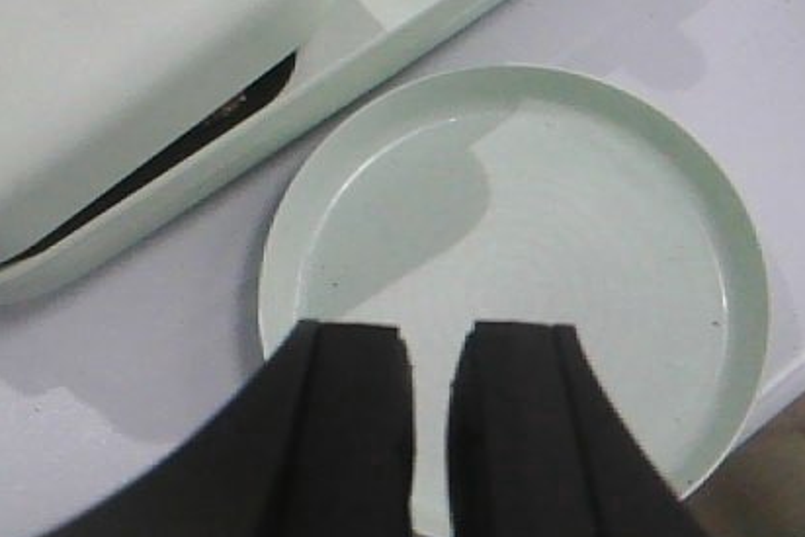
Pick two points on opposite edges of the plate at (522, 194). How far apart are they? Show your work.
Actual size ≈ 18.4 cm
Edges: (263, 340), (758, 247)
Size in the image = √((758 - 263)² + (340 - 247)²) = 504 px
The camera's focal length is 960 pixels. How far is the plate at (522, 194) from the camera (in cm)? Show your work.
Distance = focal length × actual size / size in the image = 960 × 18.4 / 504 = 35.0 cm
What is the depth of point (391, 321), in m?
0.360
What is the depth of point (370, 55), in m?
0.356
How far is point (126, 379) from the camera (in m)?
0.360
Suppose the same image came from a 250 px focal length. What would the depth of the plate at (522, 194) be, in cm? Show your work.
Distance = focal length × actual size / size in the image = 250 × 18.4 / 504 = 9.1 cm
